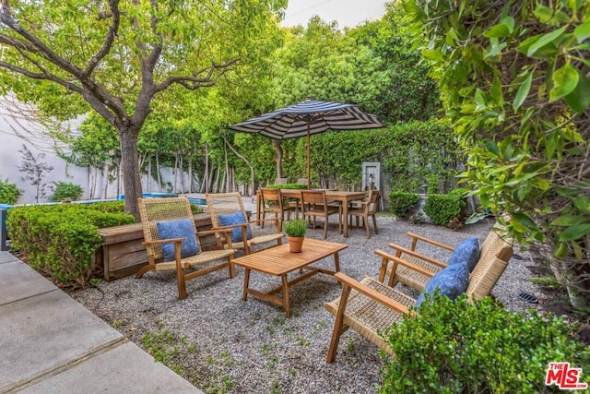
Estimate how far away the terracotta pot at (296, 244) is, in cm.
281.8
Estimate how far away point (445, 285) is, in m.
1.400
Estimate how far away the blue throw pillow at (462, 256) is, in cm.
188.6
